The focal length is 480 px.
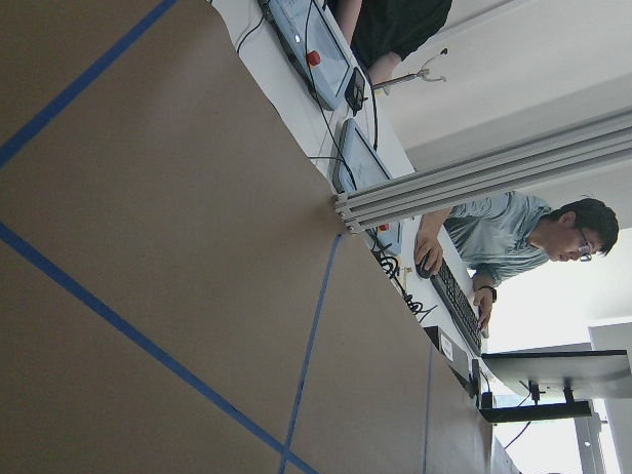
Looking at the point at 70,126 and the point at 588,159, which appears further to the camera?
the point at 588,159

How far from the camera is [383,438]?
0.734 metres

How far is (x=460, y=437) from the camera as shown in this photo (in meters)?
1.032

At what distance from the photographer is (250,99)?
63.7 centimetres

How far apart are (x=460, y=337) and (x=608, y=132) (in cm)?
107.1

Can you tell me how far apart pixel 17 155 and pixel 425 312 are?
1.127 meters

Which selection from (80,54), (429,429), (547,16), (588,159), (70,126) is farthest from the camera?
(547,16)

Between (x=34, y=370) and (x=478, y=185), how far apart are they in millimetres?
569

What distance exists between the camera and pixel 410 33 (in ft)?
6.046

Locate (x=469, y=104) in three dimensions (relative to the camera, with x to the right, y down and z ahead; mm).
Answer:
(862, -747, 2697)

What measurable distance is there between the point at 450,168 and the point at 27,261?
0.531 meters

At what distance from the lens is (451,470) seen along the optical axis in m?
0.947

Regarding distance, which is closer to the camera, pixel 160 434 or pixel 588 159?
pixel 160 434

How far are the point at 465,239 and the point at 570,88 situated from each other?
128.4cm

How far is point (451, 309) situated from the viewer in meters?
1.513

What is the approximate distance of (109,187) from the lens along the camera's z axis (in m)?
0.414

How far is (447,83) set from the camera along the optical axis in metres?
2.637

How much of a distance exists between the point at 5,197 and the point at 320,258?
43.0 cm

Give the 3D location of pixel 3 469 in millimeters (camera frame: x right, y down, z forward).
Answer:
(-197, 147, 296)

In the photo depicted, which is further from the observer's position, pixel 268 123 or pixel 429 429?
pixel 429 429

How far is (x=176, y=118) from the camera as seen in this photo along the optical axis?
0.506 metres

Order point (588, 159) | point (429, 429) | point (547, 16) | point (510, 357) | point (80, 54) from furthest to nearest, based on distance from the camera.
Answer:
point (547, 16) > point (510, 357) > point (429, 429) > point (588, 159) > point (80, 54)

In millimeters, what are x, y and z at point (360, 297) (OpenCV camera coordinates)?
(73, 98, 777)
